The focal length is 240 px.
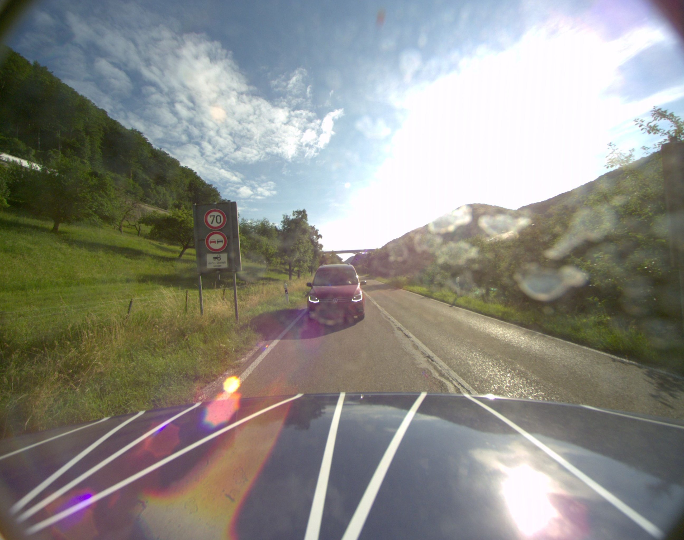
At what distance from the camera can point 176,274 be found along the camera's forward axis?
64.0 ft

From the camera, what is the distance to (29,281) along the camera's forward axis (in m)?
11.1

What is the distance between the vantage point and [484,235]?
36.4m

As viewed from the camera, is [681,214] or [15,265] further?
[15,265]

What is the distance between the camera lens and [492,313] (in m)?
7.81

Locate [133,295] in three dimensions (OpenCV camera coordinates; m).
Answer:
(-11.58, 1.24, 13.25)

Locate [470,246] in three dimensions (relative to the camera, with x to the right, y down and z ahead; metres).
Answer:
(19.18, -3.94, 36.16)

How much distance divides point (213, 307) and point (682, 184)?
12569 millimetres

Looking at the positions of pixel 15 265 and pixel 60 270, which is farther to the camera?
pixel 60 270

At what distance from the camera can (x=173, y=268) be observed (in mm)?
22568

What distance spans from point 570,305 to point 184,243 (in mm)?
36687

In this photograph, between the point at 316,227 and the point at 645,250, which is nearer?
the point at 645,250

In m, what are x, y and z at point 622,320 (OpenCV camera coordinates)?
(6.17, 1.06, 5.31)

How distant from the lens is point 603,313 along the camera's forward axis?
17.6 feet

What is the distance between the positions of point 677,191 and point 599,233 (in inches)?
170

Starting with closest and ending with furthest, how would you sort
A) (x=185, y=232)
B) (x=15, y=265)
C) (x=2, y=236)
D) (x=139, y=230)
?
(x=15, y=265)
(x=2, y=236)
(x=185, y=232)
(x=139, y=230)

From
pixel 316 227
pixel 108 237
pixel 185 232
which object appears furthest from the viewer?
pixel 316 227

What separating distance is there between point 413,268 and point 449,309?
54.9ft

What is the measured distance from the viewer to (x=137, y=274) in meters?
17.2

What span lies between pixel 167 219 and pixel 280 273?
1613 centimetres

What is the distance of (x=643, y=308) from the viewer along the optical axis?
4832 millimetres

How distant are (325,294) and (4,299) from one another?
1300 cm

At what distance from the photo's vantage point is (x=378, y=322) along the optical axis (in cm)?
757
